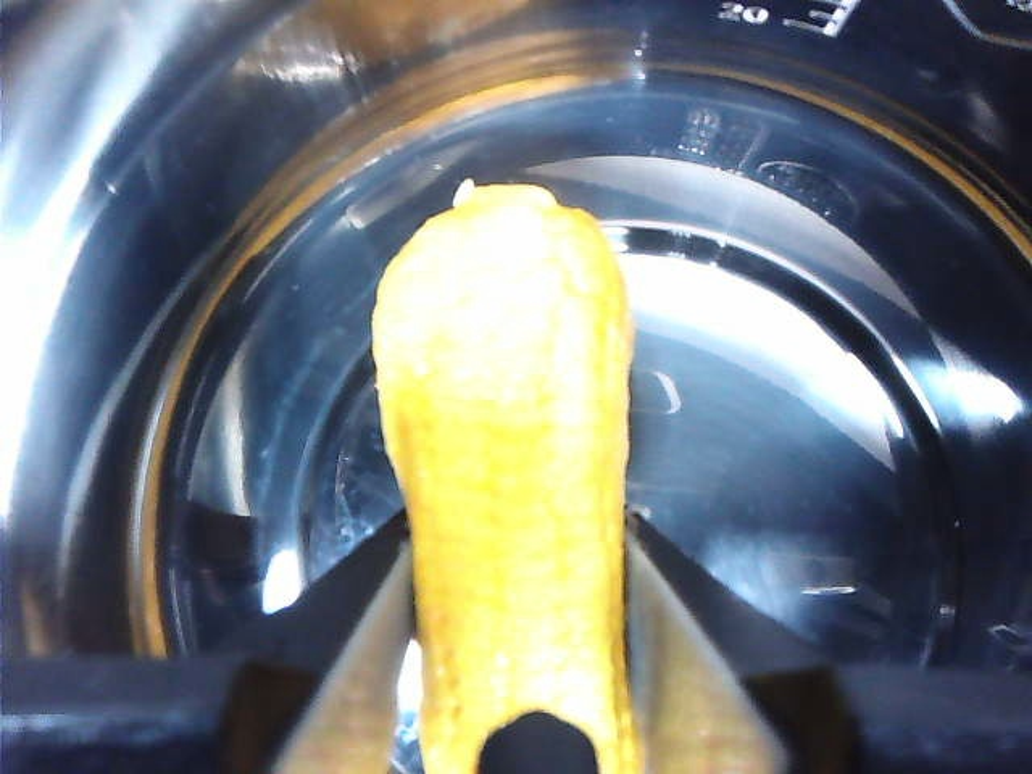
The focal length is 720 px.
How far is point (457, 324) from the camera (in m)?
0.096
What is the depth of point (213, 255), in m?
0.137
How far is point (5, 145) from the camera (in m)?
0.098
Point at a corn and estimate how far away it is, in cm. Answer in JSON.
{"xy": [507, 484], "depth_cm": 9.7}
